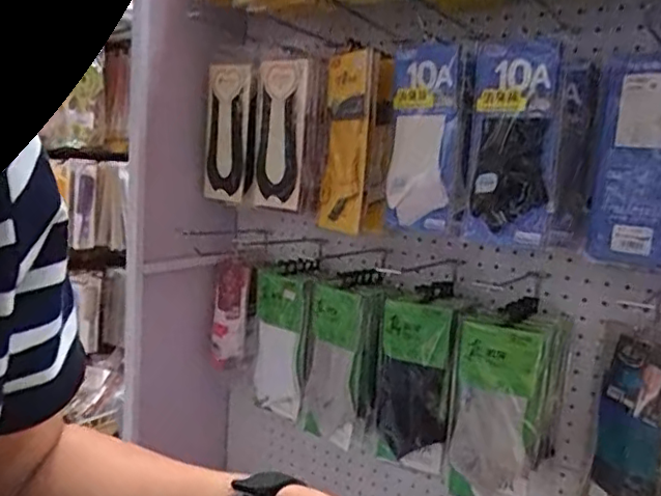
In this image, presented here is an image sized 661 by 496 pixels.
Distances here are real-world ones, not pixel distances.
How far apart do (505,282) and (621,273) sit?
16.3cm

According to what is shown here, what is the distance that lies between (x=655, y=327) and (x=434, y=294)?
27.9 centimetres

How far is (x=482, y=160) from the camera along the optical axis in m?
0.82

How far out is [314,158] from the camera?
3.167 ft

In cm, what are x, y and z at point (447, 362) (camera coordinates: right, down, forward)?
(15.5, 15.2, 83.0)

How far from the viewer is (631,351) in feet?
2.46

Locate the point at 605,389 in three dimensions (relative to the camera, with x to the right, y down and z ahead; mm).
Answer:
(342, 176, 778)

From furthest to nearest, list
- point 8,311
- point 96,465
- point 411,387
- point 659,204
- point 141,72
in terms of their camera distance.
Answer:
point 141,72, point 411,387, point 659,204, point 96,465, point 8,311

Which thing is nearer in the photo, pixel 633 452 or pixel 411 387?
pixel 633 452

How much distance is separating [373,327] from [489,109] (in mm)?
350

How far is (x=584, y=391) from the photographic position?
84.9 centimetres

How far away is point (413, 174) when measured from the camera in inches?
34.72

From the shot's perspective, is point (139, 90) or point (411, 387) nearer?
point (411, 387)

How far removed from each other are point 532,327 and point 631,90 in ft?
1.02

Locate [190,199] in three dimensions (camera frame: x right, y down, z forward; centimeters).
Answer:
(-24.4, -8.4, 108.8)

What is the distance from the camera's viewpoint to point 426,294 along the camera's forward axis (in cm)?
88.8

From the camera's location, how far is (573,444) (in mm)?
866

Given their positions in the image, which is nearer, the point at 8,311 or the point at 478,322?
the point at 8,311

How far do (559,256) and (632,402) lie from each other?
20.4cm

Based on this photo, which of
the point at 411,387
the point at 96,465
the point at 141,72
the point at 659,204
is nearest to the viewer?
the point at 96,465

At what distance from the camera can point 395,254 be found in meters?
1.02

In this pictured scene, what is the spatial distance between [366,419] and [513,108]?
0.49 m

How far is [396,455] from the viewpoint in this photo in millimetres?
905
